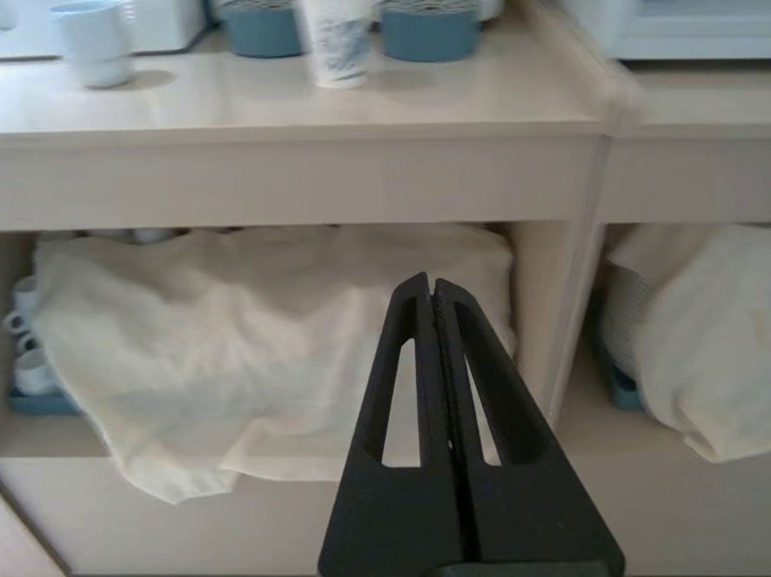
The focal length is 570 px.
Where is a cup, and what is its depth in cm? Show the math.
Position in the image: (90, 27)
Edge pixels: (59, 51), (130, 34)
Apparent span = √((130 - 59)² + (51 - 34)²) = 73 px
True span ≈ 7.3 cm
Distance = focal length × true span / apparent span = 570 × 7.3 / 73 = 57.0 cm
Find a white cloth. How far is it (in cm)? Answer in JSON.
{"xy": [205, 328], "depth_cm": 80.2}
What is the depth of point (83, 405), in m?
0.81
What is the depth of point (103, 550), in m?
1.00
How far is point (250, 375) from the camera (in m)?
0.82
